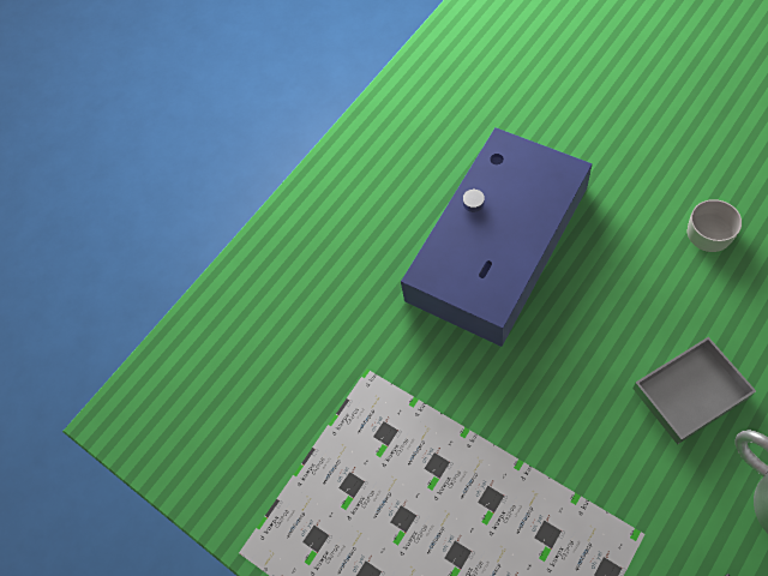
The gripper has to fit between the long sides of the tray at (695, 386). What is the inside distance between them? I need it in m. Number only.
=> 0.061
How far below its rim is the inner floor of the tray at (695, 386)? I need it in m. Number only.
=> 0.015
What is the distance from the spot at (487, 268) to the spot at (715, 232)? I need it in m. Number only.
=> 0.244
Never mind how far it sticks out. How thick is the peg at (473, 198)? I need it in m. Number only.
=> 0.021
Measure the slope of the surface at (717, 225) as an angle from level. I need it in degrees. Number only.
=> 0
